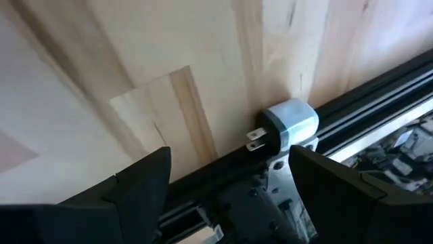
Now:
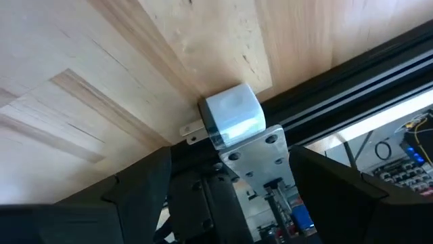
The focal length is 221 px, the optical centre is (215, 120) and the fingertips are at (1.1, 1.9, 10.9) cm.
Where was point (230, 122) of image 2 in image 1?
[297, 126]
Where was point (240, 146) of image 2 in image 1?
[288, 154]
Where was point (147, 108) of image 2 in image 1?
[221, 113]
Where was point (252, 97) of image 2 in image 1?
[309, 107]
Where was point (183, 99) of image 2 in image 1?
[248, 108]
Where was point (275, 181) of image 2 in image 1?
[286, 202]
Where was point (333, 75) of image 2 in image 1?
[354, 95]
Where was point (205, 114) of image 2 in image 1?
[274, 121]
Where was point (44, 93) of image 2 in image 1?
[156, 87]
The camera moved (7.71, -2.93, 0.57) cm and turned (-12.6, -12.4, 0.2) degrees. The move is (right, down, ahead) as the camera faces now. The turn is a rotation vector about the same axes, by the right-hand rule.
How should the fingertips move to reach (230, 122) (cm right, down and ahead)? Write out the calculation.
Same point in image 1: (297, 126)
Lens distortion: small
Without the rotation = (297, 126) rotated by (12.6, 12.4, -0.2) degrees = (360, 74)
Shift in x = 360 - 230 = 130 px
Pixels from centre = 360 - 215 = 145 px
Depth = (focal length · move right - pixels from centre · move ahead) / shift = (221 · 7.71 - 145 · 0.57) / 130 = (1703.91 - 82.65) / 130 = 1621.26 / 130 = 12.5 cm
Right of the camera = (x - centre x) · depth / focal length = (230 - 215) · 12.5 / 221 = 0.8 cm
Down from the camera = (y - centre y) · depth / focal length = (122 - 120) · 12.5 / 221 = 0.1 cm
Offset = (right, down, depth) - fingertips = (0.8, 0.1, 12.5) - (1.1, 1.9, 10.9) = (-0.3, -1.8, 1.6) cm
Between the fingers? no
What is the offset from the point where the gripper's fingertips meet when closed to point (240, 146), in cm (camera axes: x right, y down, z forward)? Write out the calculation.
Same point in image 1: (288, 154)
Lens distortion: small
Without the rotation = (288, 154) rotated by (12.6, 12.4, -0.2) degrees = (345, 106)
Shift in x = 345 - 240 = 105 px
Pixels from centre = 345 - 215 = 130 px
Depth = (focal length · move right - pixels from centre · move ahead) / shift = (221 · 7.71 - 130 · 0.57) / 105 = (1703.91 - 74.1) / 105 = 1629.81 / 105 = 15.5 cm
Right of the camera = (x - centre x) · depth / focal length = (240 - 215) · 15.5 / 221 = 1.8 cm
Down from the camera = (y - centre y) · depth / focal length = (146 - 120) · 15.5 / 221 = 1.8 cm
Offset = (right, down, depth) - fingertips = (1.8, 1.8, 15.5) - (1.1, 1.9, 10.9) = (0.7, -0.1, 4.6) cm
Between the fingers? no
